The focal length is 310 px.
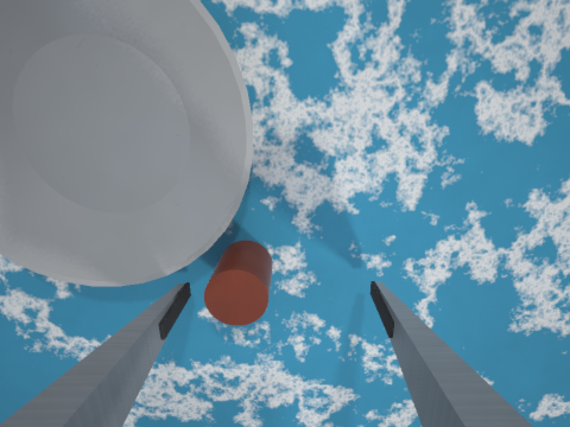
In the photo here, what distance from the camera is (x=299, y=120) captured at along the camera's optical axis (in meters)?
0.152

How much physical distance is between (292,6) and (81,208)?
0.142m

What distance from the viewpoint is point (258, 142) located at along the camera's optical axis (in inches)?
6.12

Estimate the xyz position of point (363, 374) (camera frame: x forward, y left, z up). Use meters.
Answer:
(0.196, -0.051, -0.103)

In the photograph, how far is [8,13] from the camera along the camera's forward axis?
0.132 metres

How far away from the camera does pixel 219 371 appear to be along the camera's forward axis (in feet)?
0.647

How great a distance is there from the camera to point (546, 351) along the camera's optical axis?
189 mm

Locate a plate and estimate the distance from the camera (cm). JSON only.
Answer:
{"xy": [83, 132], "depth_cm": 15.2}

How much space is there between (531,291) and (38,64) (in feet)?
0.923

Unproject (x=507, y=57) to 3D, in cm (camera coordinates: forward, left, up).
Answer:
(14.1, -10.5, 7.3)

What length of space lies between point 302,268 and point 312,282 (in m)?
0.011

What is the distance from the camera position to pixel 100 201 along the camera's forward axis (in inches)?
6.36

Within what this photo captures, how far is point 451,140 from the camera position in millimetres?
153

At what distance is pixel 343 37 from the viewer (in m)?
0.141

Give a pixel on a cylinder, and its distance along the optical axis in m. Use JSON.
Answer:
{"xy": [240, 284], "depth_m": 0.140}

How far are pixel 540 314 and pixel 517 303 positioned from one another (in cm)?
1.8
